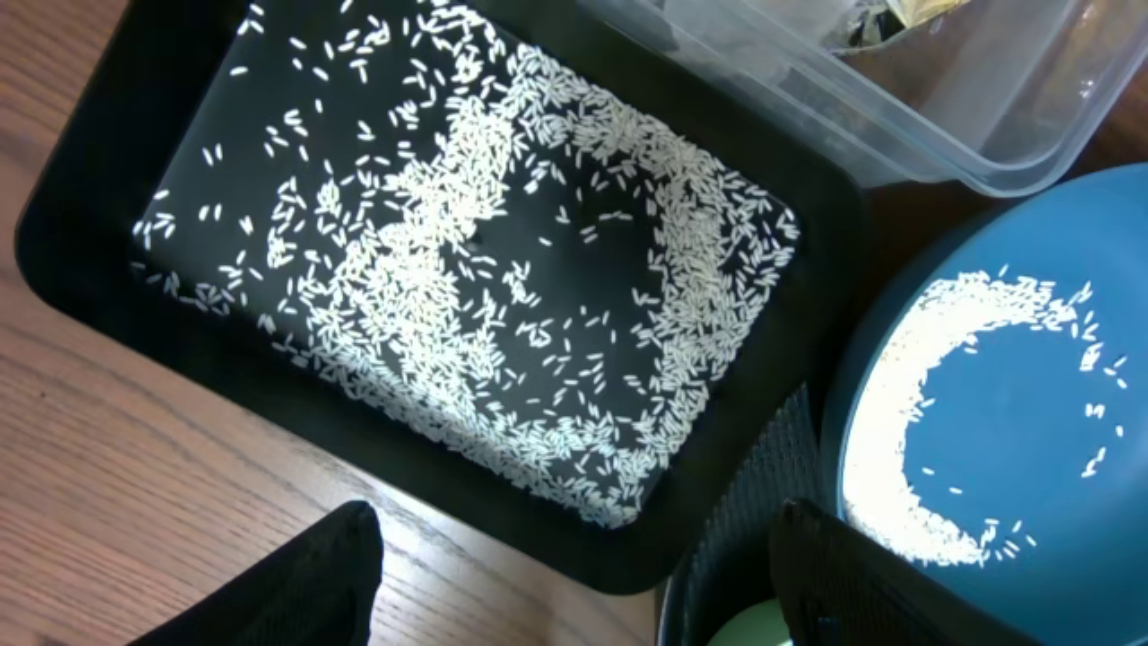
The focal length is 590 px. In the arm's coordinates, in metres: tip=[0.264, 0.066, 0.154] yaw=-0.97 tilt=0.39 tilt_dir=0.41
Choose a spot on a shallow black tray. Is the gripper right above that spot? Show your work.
Shallow black tray: pixel (156, 69)
Where the gripper would land: (549, 372)
Gap right in the image ≈ -0.149 m
Gap up in the image ≈ 0.119 m
Image right, in the arm's axes = (cos(yaw), sin(yaw)) = (cos(-0.97), sin(-0.97)) = (0.565, -0.825)
Image up, in the arm's axes = (-sin(yaw), cos(yaw)) = (0.825, 0.565)
Move = gap right × image right + gap up × image up = -0.149 × (0.565, -0.825) + 0.119 × (0.825, 0.565) = (0.014, 0.190) m
Target = tip + move = (0.264, 0.066) + (0.014, 0.190) = (0.278, 0.256) m
Length of the move = √(0.014² + 0.190²) = 0.191 m
Lined up (within 0.02 m)? 0.191 ≥ 0.02, so no
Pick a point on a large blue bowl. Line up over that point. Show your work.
Large blue bowl: pixel (1007, 438)
Where the gripper would land: (549, 372)
Gap right in the image ≈ 0.212 m
Gap up in the image ≈ -0.031 m
Image right, in the arm's axes = (cos(yaw), sin(yaw)) = (cos(-0.97), sin(-0.97)) = (0.565, -0.825)
Image up, in the arm's axes = (-sin(yaw), cos(yaw)) = (0.825, 0.565)
Move = gap right × image right + gap up × image up = 0.212 × (0.565, -0.825) + (-0.031) × (0.825, 0.565) = (0.094, -0.192) m
Target = tip + move = (0.264, 0.066) + (0.094, -0.192) = (0.358, -0.126) m
Length of the move = √(0.094² + (-0.192)²) = 0.214 m
Lined up already (within 0.02 m)? 0.214 ≥ 0.02, so no
